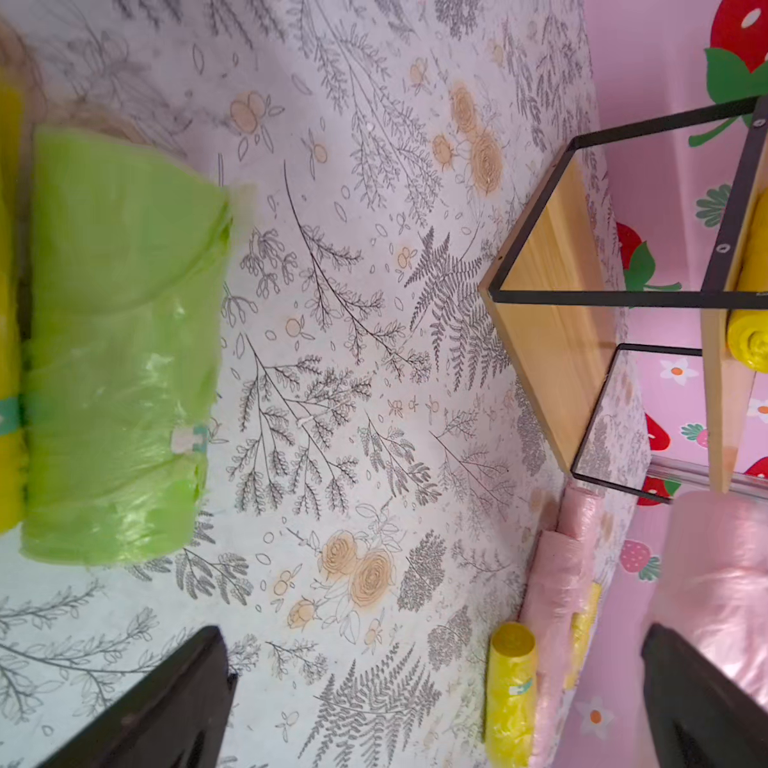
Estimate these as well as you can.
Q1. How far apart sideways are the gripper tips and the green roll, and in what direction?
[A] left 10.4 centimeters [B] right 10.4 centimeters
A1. [A] left 10.4 centimeters

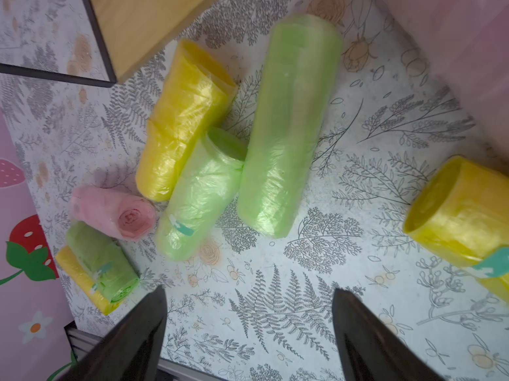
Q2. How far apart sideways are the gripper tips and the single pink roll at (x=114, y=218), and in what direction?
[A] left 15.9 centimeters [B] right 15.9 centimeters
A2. [A] left 15.9 centimeters

